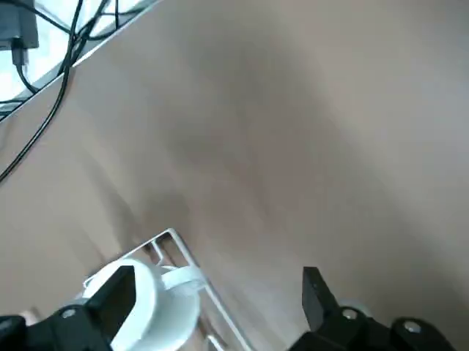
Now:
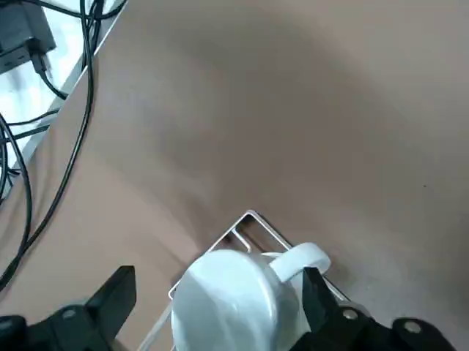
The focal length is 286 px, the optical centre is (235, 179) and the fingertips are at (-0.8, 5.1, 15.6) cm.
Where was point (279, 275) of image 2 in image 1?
[166, 284]
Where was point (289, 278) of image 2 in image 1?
[173, 287]
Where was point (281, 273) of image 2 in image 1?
[166, 283]
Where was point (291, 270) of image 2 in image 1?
[177, 282]
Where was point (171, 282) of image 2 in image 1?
[88, 273]
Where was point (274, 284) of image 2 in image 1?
[160, 290]
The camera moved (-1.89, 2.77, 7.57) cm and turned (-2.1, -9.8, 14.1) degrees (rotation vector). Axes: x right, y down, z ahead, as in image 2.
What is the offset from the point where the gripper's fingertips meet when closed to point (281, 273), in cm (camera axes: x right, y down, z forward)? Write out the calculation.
In image 1: (166, 283)
Lens distortion: small
Without the rotation = (166, 283) rotated by (2.1, 9.8, -14.1) degrees = (241, 277)
Shift in x = 241 - 281 = -40 px
Pixels from centre = 241 - 235 = 6 px
Depth = (focal length * move right - pixels from centre * move ahead) / shift = (286 * (-1.89) - 6 * 7.57) / (-40) = (-540.54 - 45.42) / (-40) = -585.96 / (-40) = 14.6 cm
Right of the camera = (x - centre x) * depth / focal length = (281 - 235) * 14.6 / 286 = 2.3 cm
Down from the camera = (y - centre y) * depth / focal length = (273 - 179) * 14.6 / 286 = 4.8 cm
Offset = (right, down, depth) - fingertips = (2.3, 4.8, 14.6) - (-0.8, 5.1, 15.6) = (3.1, -0.3, -1.0) cm
Would closing now pinch that exact spot? maybe
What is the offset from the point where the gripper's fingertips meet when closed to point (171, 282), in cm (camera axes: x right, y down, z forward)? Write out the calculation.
In image 1: (88, 273)
Lens distortion: small
Without the rotation = (88, 273) rotated by (2.1, 9.8, -14.1) degrees = (170, 281)
Shift in x = 170 - 171 = -1 px, too small to triangulate
Estimated depth ~ 31.4 cm
Right of the camera ~ -7.2 cm
Down from the camera ~ 11.5 cm
Offset = (right, down, depth) - fingertips = (-7.2, 11.5, 31.4) - (-0.8, 5.1, 15.6) = (-6.4, 6.4, 15.8) cm
Would closing now pinch that exact spot? no
